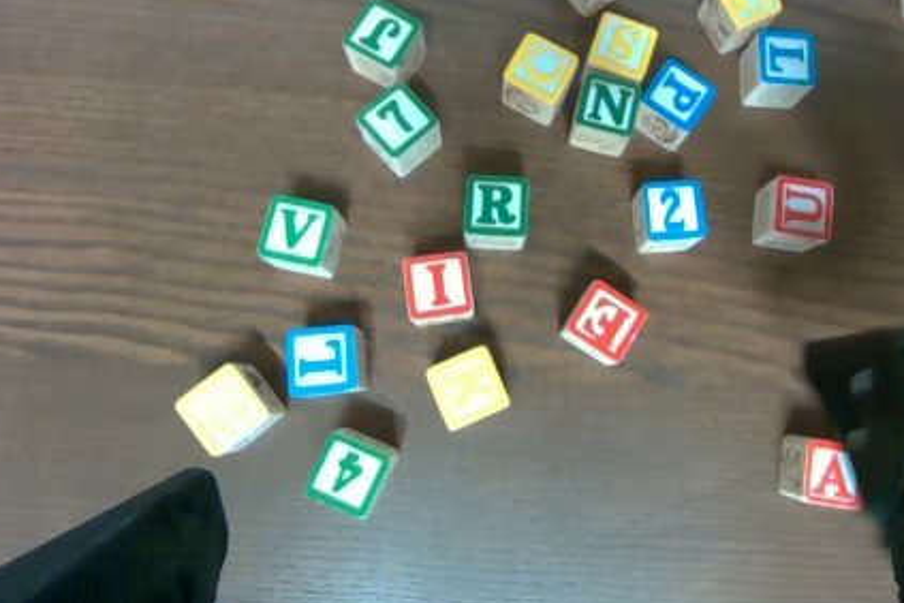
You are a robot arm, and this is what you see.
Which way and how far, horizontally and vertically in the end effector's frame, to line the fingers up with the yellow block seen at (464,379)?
To center the yellow block seen at (464,379) on the tool axis, the gripper moves 39 mm to the left and 114 mm down.
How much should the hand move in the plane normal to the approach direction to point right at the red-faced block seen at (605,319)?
Move 26 mm to the right and 95 mm down.
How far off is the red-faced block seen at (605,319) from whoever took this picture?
It's roughly 328 mm from the lens.
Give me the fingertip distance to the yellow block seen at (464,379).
226 mm.
